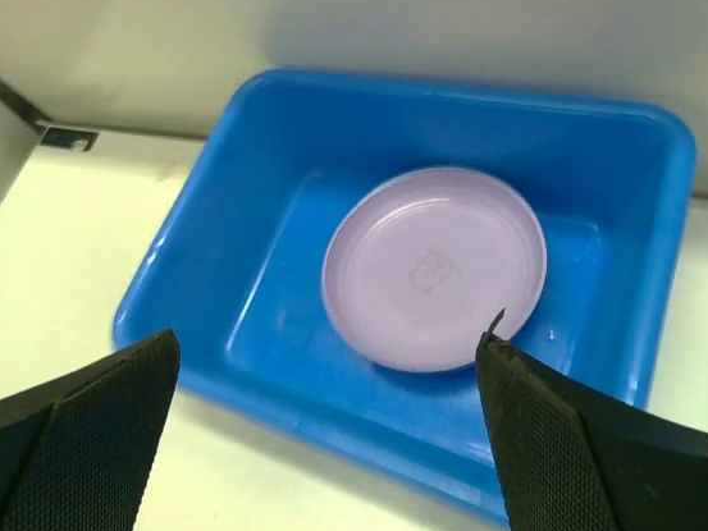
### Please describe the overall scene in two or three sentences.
A round, pale purple plate rests inside a blue rectangular bin with rounded corners. The bin stands on a light-coloured surface in front of a pale wall. Two dark gripper fingers extend into view from the lower part of the image.

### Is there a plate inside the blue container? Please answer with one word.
Yes

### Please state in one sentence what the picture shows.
The picture shows a pale purple plate lying in a blue plastic bin, viewed from above with two dark gripper fingers in the foreground.

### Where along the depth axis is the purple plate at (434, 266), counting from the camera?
About 47.7 centimeters

